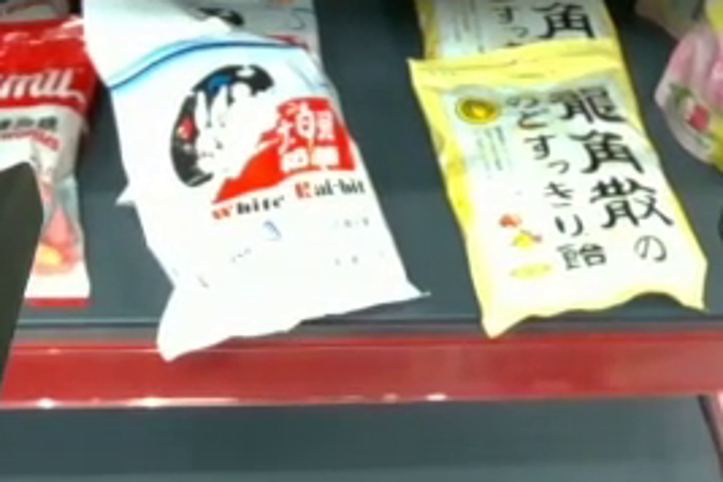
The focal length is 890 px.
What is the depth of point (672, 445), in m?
0.79
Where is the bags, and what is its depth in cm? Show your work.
Position in the image: (255, 144)
Edge pixels: (126, 179), (344, 125)
Apparent size = √((344 - 126)² + (179 - 125)²) = 225 px
Real size ≈ 11.6 cm
Distance from the camera = focal length × real size / apparent size = 890 × 11.6 / 225 = 45.9 cm
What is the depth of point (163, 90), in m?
0.46
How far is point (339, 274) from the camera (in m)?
0.44
